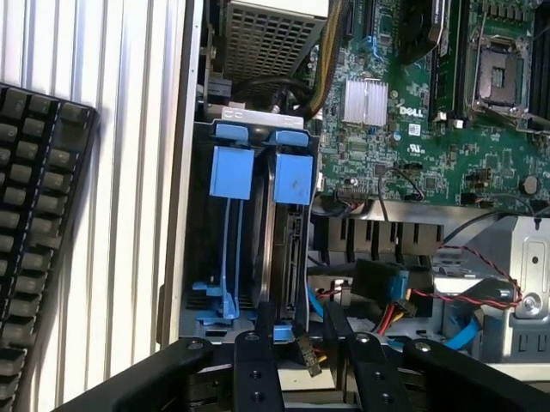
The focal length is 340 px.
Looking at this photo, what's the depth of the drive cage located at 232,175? 0.177 meters.
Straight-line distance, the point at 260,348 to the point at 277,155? I'd say 0.107 meters.
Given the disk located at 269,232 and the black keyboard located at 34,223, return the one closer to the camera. It looks like the disk is nearer.
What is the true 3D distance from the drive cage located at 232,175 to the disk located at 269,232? That's roughly 0.038 meters.
